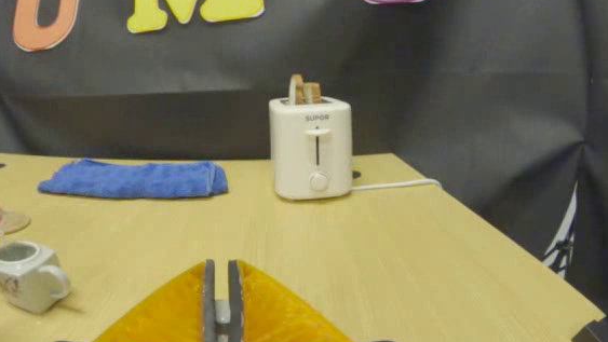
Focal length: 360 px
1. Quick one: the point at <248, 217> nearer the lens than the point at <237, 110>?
Yes
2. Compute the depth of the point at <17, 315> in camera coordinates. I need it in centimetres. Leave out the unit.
20.0
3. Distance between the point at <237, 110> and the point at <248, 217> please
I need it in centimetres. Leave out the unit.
34.7
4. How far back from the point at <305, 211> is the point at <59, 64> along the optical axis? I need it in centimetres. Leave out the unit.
22.7
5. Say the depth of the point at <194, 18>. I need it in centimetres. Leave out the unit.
69.2
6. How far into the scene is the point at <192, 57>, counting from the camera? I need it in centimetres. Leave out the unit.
71.5
